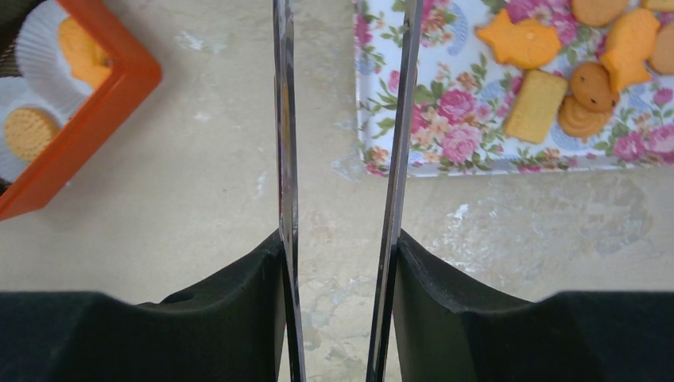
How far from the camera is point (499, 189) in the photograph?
1.031 ft

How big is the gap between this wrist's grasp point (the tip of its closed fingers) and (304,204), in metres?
0.18

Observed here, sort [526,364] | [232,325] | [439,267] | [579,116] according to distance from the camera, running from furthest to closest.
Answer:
[579,116], [439,267], [232,325], [526,364]

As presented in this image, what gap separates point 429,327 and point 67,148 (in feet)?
1.03

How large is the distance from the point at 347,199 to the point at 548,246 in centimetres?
19.6

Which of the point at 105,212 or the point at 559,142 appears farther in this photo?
the point at 105,212

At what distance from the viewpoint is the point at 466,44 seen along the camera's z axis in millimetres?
282

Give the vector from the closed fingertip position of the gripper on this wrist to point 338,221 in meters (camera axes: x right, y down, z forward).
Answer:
(-0.003, 0.008, 0.177)

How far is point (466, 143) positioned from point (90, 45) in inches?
12.65

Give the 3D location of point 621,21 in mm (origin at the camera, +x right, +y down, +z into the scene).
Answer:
(213, -135, 262)

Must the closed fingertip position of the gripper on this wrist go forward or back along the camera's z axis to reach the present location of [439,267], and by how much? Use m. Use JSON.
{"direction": "back", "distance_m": 0.054}

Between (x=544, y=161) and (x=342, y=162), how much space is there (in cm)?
17.7

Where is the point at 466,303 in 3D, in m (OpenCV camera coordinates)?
(0.024, 0.021, 0.067)

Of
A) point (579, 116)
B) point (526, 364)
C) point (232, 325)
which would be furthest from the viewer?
point (579, 116)

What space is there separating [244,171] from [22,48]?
0.20 m

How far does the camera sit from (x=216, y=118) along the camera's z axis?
30.7 centimetres

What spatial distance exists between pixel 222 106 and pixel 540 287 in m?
0.35

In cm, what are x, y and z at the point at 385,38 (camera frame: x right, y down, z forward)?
(3.5, -13.0, 28.3)

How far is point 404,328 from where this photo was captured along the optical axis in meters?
0.11

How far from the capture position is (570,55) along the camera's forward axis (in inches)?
11.02

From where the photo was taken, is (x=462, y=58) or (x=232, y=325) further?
(x=462, y=58)

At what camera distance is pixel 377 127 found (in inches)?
11.87

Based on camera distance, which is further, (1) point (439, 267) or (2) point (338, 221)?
(2) point (338, 221)

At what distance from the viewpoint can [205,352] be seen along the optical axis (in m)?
0.06

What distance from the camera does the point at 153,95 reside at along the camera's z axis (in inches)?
11.97

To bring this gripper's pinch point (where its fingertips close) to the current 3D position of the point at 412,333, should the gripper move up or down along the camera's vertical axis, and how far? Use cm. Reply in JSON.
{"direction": "down", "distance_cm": 2.4}

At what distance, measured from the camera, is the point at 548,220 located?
0.32 metres
